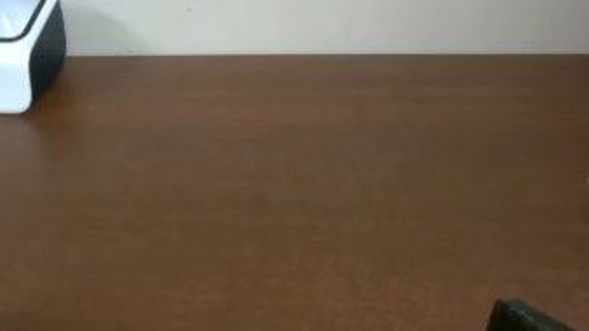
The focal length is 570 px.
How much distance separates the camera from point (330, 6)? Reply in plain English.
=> The scene depth at point (330, 6) is 606 mm.
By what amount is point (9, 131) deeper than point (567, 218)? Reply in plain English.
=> The front-to-back separation from point (567, 218) back to point (9, 131) is 63 mm.
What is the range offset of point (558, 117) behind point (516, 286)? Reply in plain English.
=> Point (558, 117) is more remote from the camera than point (516, 286) by 172 mm.
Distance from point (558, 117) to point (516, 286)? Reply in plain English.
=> Straight-line distance, point (516, 286) to point (558, 117): 228 mm.
